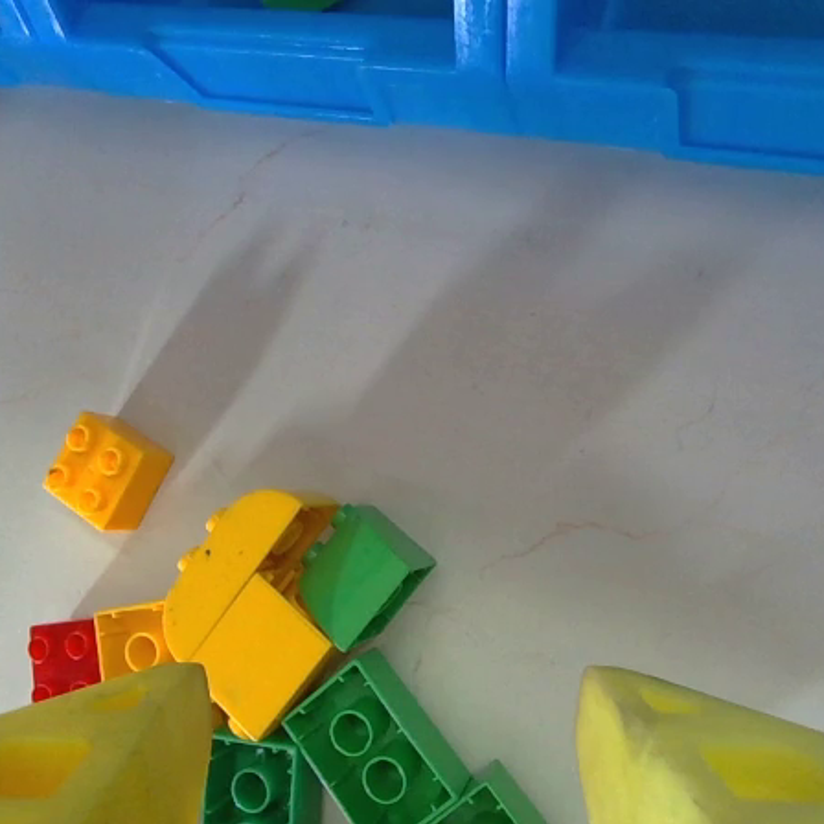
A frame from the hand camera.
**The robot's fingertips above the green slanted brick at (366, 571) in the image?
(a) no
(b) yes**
a

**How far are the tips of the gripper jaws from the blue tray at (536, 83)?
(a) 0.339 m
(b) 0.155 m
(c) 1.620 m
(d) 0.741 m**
b

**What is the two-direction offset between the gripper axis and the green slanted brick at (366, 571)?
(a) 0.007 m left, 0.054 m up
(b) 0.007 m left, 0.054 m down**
b

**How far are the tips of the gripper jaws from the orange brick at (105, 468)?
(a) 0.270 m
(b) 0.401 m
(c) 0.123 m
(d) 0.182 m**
d

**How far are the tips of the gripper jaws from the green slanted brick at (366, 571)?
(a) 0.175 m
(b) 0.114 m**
b

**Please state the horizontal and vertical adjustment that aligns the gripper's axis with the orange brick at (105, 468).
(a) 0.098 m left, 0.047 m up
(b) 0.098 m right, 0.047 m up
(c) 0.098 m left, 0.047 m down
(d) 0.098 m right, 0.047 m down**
c

